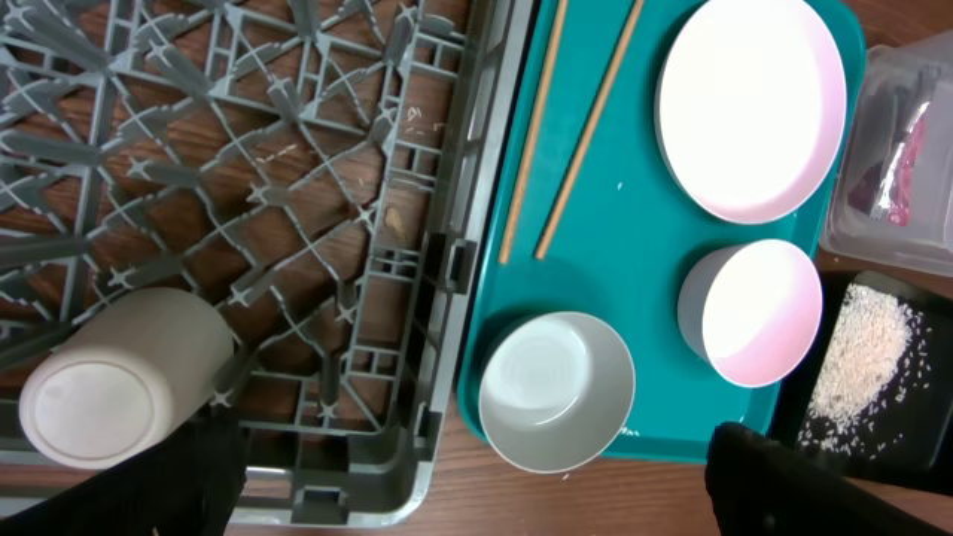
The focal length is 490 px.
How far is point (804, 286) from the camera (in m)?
0.40
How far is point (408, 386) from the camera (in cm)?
32.4
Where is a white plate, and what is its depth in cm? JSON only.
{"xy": [752, 84], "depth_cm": 39.9}
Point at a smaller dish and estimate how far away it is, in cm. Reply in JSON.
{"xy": [557, 386], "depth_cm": 39.0}
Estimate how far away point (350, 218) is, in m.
0.33
